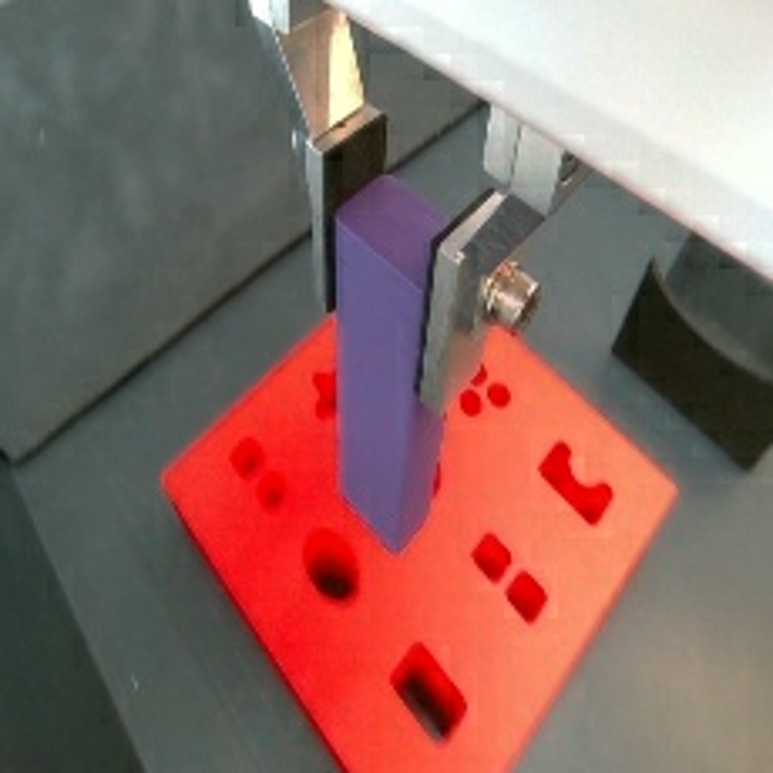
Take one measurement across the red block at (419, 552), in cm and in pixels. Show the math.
Actual size ≈ 22.7 cm
Edges: (289, 683), (577, 395)
Size in pixels = √((577 - 289)² + (683 - 395)²) = 407 px
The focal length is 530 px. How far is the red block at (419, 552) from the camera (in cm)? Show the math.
Distance = focal length × actual size / size in pixels = 530 × 22.7 / 407 = 29.6 cm
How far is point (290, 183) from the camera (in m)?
0.469
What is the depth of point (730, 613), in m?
0.336
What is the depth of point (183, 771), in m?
0.303
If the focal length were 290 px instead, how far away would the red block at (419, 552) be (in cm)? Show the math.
Distance = focal length × actual size / size in pixels = 290 × 22.7 / 407 = 16.2 cm
